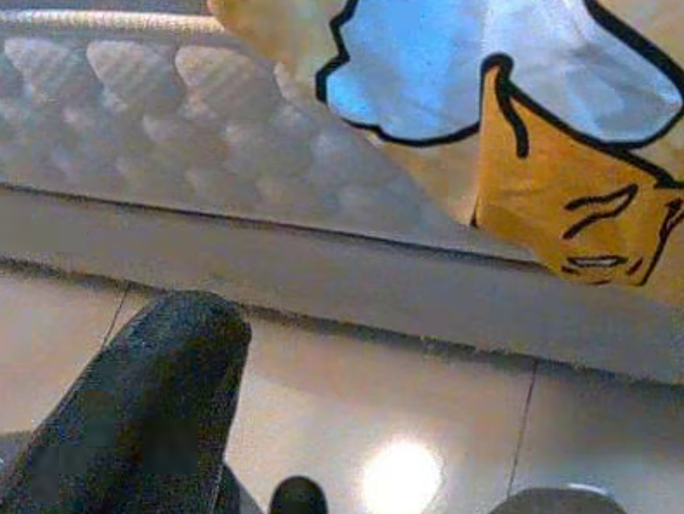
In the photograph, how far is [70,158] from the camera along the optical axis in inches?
23.65

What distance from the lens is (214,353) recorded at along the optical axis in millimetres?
90

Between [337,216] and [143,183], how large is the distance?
0.169 meters

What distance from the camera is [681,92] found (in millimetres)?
267

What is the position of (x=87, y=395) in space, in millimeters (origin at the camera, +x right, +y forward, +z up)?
(-26, 75, -14)

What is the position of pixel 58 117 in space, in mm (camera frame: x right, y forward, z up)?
(-205, 545, 101)

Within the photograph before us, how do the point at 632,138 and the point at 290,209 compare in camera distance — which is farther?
the point at 290,209

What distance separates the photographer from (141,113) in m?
0.502

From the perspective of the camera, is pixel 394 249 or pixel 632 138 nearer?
pixel 632 138

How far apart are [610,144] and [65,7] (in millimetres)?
329

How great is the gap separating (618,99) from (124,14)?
0.953 ft

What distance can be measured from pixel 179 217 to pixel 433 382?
31.5cm

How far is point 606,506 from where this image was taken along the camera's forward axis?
0.902 feet

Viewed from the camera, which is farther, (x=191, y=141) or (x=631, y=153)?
(x=191, y=141)

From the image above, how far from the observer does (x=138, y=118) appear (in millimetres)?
509

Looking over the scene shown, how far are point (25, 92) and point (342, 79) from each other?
28.2cm

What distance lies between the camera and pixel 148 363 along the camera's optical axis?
0.263ft

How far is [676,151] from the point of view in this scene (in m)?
0.293

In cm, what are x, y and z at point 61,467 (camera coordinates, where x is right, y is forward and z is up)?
(-2.5, 6.6, -1.9)

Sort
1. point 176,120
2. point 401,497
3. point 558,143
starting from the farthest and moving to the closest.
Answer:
point 401,497
point 176,120
point 558,143

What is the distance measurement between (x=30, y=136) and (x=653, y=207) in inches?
18.78

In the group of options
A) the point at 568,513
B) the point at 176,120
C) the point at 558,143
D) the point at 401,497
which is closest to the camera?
the point at 568,513

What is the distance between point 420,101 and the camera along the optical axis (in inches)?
13.87
